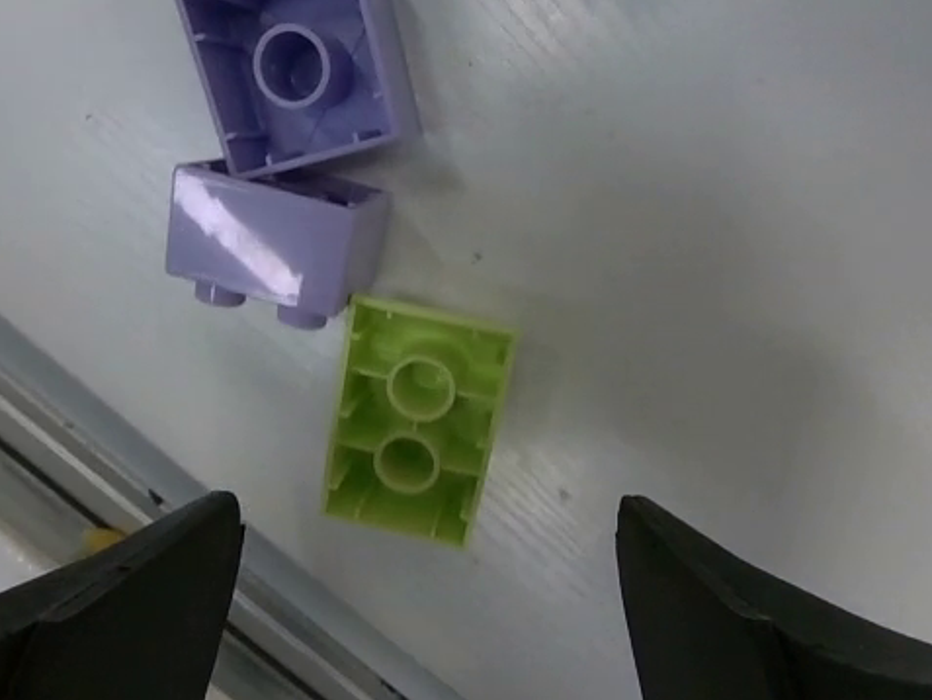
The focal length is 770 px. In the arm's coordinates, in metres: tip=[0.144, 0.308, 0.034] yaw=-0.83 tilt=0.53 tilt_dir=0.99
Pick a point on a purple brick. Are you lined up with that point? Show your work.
Purple brick: at (296, 47)
Spot straight below the gripper: (432, 494)
Gap right in the image ≈ -0.021 m
Gap up in the image ≈ 0.083 m
Image right, in the arm's axes = (cos(yaw), sin(yaw)) = (cos(-0.83), sin(-0.83)) = (0.675, -0.738)
Image up, in the arm's axes = (-sin(yaw), cos(yaw)) = (0.738, 0.675)
Move = gap right · image right + gap up · image up = -0.021 · (0.675, -0.738) + 0.083 · (0.738, 0.675) = (0.047, 0.072) m
New position = tip + move = (0.144, 0.308) + (0.047, 0.072) = (0.191, 0.380) m
Length of the move = √(0.047² + 0.072²) = 0.086 m
Lined up (within 0.02 m)? 0.086 ≥ 0.02, so no
